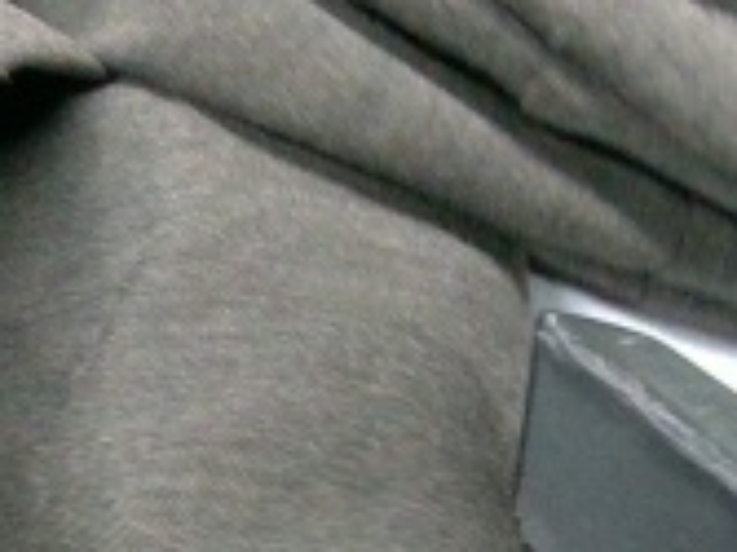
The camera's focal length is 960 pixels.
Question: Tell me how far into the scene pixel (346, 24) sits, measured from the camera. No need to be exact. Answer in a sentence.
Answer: It's 17 centimetres away.

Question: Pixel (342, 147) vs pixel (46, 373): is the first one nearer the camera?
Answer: No

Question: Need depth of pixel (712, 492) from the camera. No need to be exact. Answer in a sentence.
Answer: The camera is 8 centimetres from pixel (712, 492).

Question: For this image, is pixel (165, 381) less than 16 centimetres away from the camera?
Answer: Yes

